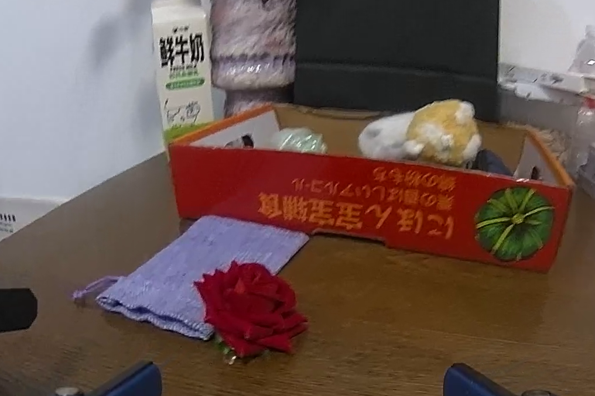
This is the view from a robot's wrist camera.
Query: If the image is split into two equal columns numbered 0 and 1 from the right, which holds the red cardboard box at (405, 204), column 0 or column 1?
(1) column 1 (2) column 0
Result: (2) column 0
Query: With 12 o'clock as straight ahead, which is closer to the direction of the lilac drawstring pouch for a viewer at the camera looking where it looks: 9 o'clock or 3 o'clock?
(1) 3 o'clock (2) 9 o'clock
Result: (2) 9 o'clock
Query: If a robot used the lilac drawstring pouch's position as its estimate of where the plush toy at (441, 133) is, which way would that estimate be off in the image, left or right?
(1) left (2) right
Result: (1) left
Query: If this photo were mirrored horizontally, would the red rose at (249, 305) appear to the left or right of the plush toy?
(1) left (2) right
Result: (2) right
Query: Rotate the picture 90 degrees clockwise: which edge, bottom or top, is the red cardboard box at (405, 204) now closer to?
(1) bottom (2) top
Result: (1) bottom
